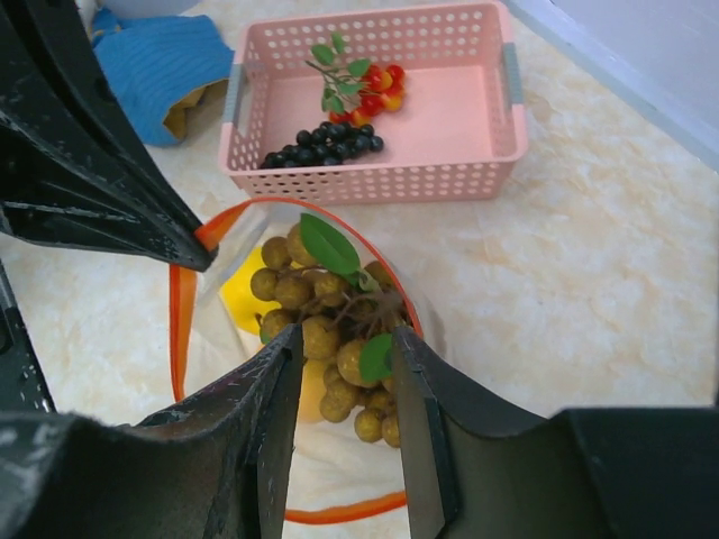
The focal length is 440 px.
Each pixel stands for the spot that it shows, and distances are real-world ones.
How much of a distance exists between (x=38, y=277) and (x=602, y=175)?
64.3 cm

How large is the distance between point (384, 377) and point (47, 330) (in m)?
0.412

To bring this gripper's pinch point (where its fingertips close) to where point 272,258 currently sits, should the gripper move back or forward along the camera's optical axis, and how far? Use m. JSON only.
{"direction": "forward", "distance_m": 0.105}

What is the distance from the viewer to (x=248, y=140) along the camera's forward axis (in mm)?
483

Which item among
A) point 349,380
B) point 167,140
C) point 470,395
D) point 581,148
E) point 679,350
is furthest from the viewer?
point 167,140

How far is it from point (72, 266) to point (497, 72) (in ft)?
1.725

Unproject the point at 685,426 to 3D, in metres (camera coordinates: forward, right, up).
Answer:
(0.034, 0.025, -0.012)

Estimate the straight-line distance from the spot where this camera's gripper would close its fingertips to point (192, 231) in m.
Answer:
0.091

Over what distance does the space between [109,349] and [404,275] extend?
12.60 inches

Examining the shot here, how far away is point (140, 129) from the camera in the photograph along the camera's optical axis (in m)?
0.534

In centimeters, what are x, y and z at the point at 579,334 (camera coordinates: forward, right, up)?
(41.3, 20.7, -5.7)

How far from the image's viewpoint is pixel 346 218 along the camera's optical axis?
486 mm

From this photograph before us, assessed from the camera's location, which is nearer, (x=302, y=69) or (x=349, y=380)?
(x=349, y=380)

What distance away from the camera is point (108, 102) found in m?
0.165

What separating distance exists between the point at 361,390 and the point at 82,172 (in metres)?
0.199

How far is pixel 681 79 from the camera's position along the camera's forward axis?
477mm

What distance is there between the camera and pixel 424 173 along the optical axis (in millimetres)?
424

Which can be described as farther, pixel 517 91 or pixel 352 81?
pixel 352 81

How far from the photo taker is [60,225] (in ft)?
0.618

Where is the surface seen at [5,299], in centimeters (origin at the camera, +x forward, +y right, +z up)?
(49.4, -40.3, -3.0)

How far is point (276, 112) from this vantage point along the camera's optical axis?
54.7 cm

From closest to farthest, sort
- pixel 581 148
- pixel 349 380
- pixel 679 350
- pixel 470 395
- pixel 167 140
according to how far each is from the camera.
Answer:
1. pixel 470 395
2. pixel 349 380
3. pixel 679 350
4. pixel 581 148
5. pixel 167 140

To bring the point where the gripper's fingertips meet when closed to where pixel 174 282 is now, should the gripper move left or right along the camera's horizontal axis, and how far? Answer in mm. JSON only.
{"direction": "left", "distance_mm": 82}

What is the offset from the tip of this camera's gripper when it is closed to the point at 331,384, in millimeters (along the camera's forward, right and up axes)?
(134, -14, -51)

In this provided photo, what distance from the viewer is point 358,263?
0.768 ft

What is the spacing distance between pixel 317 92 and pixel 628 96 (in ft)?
1.215
